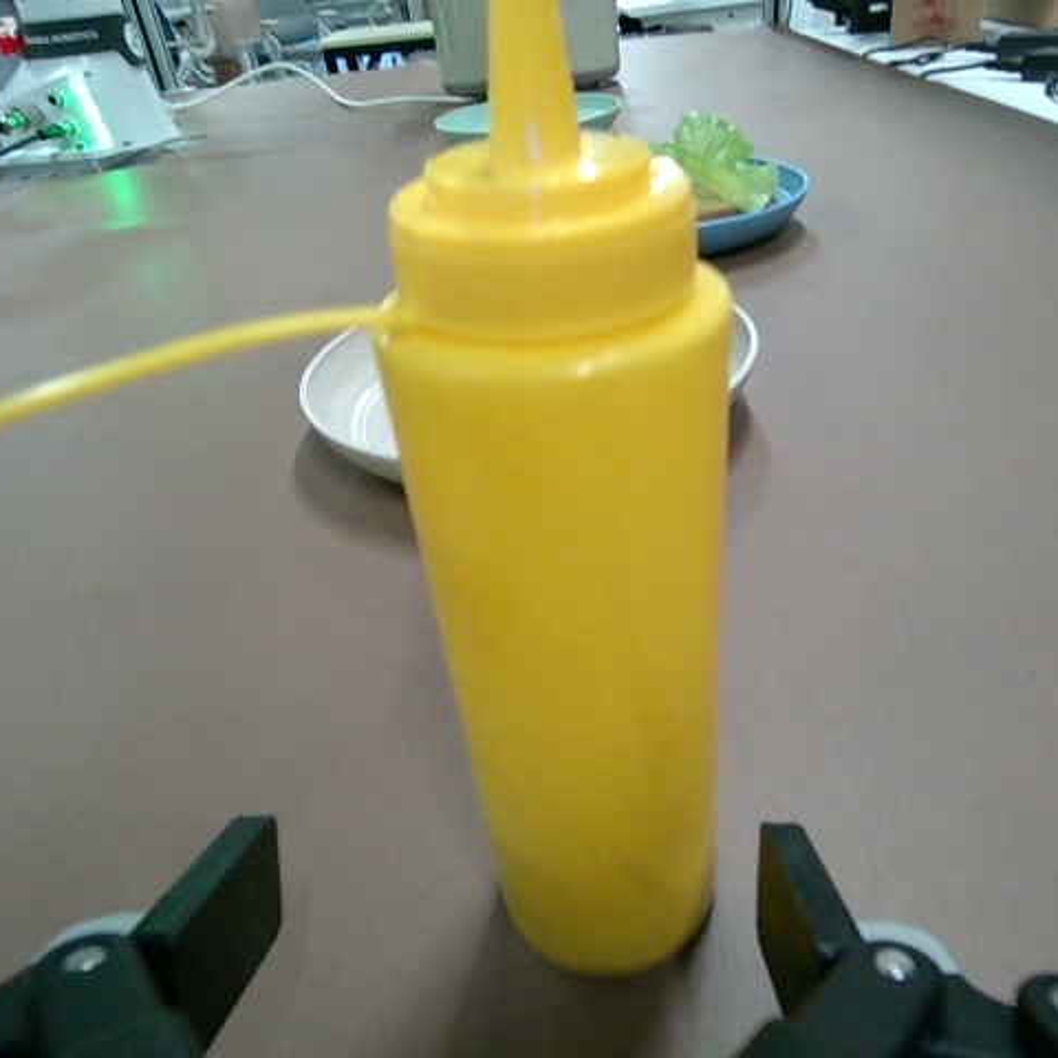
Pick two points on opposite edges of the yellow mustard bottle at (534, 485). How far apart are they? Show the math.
True size ≈ 4.2 cm
Edges: (406, 481), (723, 491)
Size in pixels = √((723 − 406)² + (491 − 481)²) = 317 px
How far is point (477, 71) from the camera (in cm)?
114.3
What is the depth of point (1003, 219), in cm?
55.2
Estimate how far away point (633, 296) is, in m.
0.093
